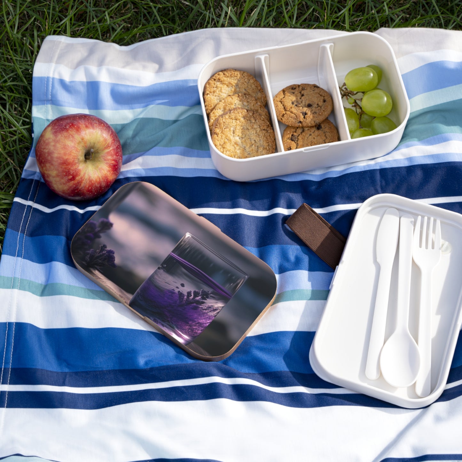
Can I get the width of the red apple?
around 7.5cm

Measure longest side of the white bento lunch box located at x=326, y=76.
around 18.0cm

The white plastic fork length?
around 14.9cm

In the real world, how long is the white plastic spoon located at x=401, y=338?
around 14.0cm

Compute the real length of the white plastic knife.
around 14.4cm

